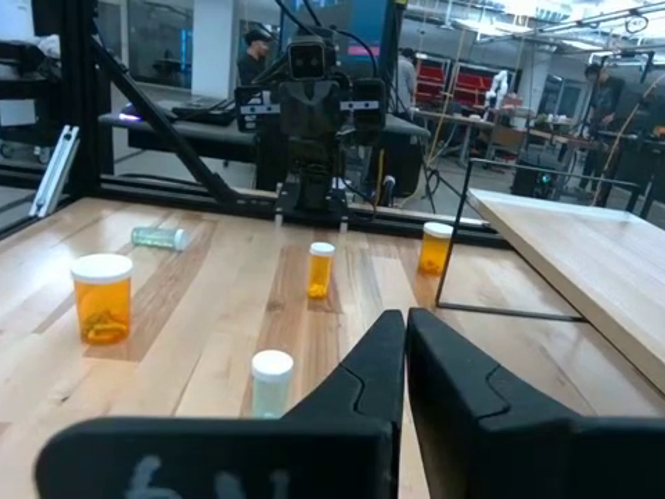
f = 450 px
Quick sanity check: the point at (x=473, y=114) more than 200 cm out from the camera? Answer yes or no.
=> yes
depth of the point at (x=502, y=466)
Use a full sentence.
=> The point at (x=502, y=466) sits 4.9 cm from the camera.
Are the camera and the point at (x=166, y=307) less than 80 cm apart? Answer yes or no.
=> yes
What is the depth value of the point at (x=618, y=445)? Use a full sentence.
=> The camera is separated from the point at (x=618, y=445) by 3.2 cm.
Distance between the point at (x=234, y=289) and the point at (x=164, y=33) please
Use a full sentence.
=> The distance from the point at (x=234, y=289) to the point at (x=164, y=33) is 479.6 cm.
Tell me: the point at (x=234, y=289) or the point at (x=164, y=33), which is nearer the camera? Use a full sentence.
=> For the point at (x=234, y=289) versus the point at (x=164, y=33), closer to the camera is the point at (x=234, y=289).
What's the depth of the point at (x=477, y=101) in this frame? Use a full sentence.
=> The image puts the point at (x=477, y=101) at a depth of 443.3 cm.
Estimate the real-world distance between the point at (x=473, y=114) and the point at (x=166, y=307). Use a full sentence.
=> The segment joining the point at (x=473, y=114) and the point at (x=166, y=307) has a length of 453.2 cm.
